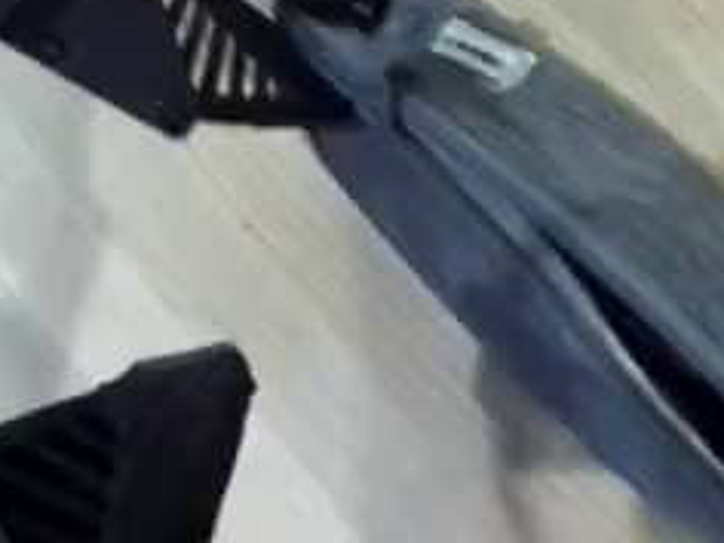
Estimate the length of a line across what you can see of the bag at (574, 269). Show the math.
Physical size: about 8.5 cm
Edge pixels: (495, 355), (685, 151)
Size in pixels = sqrt((685 - 495)^2 + (355 - 151)^2) = 279 px
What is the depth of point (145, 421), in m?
0.16
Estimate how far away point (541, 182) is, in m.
0.30
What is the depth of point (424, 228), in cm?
32.9
